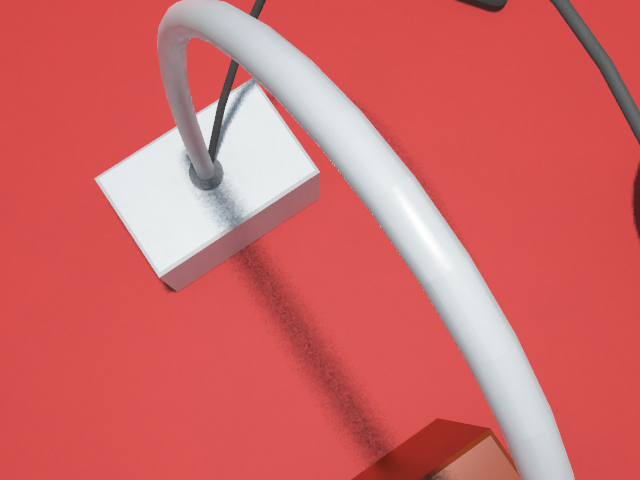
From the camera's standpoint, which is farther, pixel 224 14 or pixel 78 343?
pixel 78 343

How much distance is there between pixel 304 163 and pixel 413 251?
12.69 inches

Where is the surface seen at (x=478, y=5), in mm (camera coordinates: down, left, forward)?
(-154, -104, 547)

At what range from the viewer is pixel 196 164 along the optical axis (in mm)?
432

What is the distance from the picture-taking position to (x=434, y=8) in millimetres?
550

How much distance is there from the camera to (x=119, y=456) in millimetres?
496

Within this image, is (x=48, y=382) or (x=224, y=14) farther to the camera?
(x=48, y=382)

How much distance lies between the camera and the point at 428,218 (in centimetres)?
14.2

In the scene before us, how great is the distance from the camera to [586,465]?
19.61 inches

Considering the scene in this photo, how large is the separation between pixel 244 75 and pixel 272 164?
0.347ft

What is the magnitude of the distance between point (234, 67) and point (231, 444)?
228 millimetres

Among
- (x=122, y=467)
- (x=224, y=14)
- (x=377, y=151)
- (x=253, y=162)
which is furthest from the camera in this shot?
(x=122, y=467)

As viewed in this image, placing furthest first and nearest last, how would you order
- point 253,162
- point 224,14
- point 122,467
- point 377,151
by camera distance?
point 122,467 > point 253,162 > point 224,14 > point 377,151

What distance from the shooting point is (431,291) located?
0.143 metres

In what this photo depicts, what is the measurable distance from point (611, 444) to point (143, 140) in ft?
1.131

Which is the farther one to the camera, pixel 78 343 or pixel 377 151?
pixel 78 343

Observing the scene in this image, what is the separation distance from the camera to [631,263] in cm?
52.1

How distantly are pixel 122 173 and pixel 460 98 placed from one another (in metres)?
0.222

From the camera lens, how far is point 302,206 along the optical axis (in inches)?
20.28

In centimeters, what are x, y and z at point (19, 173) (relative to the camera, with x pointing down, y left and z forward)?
(-4.2, 19.0, 52.7)

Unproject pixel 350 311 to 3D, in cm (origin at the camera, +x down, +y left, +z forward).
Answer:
(4.4, -1.9, 51.3)

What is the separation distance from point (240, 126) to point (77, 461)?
0.726 feet

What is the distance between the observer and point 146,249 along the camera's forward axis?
0.451 metres
